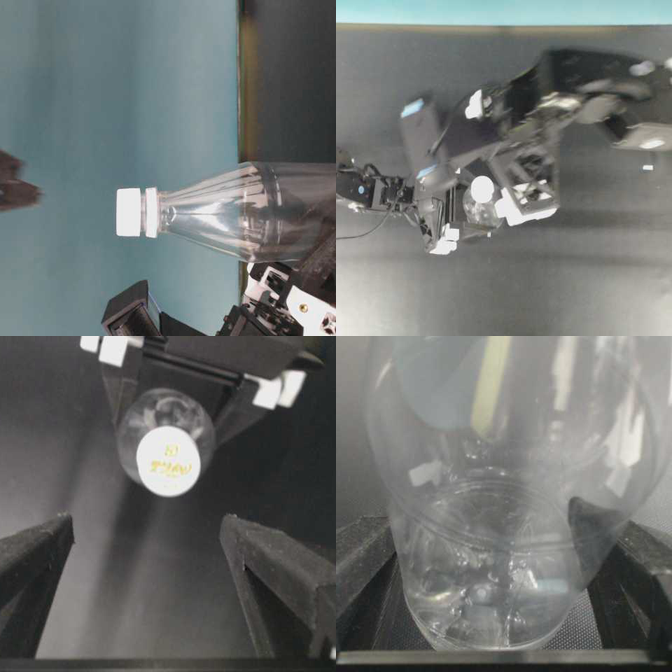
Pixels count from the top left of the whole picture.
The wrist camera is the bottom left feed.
Question: gripper aperture needed for the bottle cap @ (168, 461)? In cm, please. Use a full sentence.
Answer: The bottle cap @ (168, 461) is approximately 3.1 centimeters in width.

